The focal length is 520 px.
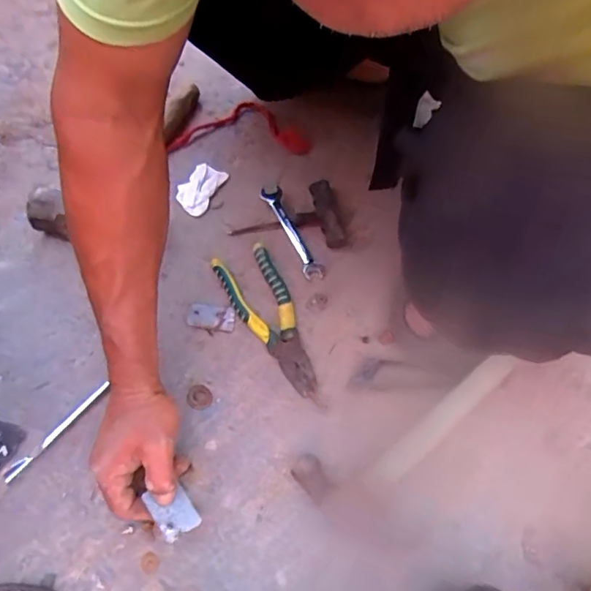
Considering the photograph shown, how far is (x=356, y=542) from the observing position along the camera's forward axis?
48.7 cm

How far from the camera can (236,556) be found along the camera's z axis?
47.1 centimetres

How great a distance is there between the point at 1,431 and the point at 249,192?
0.44 metres

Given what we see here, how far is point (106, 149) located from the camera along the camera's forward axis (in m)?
0.38

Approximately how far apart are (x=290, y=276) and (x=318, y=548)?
0.30 metres

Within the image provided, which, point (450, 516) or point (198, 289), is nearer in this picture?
point (450, 516)

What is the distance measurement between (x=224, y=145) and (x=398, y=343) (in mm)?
375

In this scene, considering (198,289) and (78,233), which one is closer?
(78,233)

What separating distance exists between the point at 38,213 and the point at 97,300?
227mm

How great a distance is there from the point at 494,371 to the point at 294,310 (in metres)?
0.23

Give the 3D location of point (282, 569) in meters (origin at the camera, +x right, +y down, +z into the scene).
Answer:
(-0.012, 0.254, 0.468)

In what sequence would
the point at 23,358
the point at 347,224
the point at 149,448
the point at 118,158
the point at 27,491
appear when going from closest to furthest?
the point at 118,158, the point at 149,448, the point at 27,491, the point at 23,358, the point at 347,224

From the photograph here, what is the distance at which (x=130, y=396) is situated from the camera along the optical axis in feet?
1.50

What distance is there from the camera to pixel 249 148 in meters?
0.74

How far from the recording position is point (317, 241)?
0.66 metres

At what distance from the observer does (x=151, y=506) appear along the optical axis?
451 millimetres

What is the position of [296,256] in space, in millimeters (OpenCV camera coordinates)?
(1, -48, 642)

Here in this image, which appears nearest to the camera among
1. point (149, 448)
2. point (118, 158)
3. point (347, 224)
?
point (118, 158)

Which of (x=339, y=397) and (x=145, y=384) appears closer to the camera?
(x=145, y=384)

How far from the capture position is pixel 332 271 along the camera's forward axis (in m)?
0.64

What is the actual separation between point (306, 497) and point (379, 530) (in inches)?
3.00

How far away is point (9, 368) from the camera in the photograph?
555 millimetres

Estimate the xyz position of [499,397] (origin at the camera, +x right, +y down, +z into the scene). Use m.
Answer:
(0.218, 0.109, 0.555)
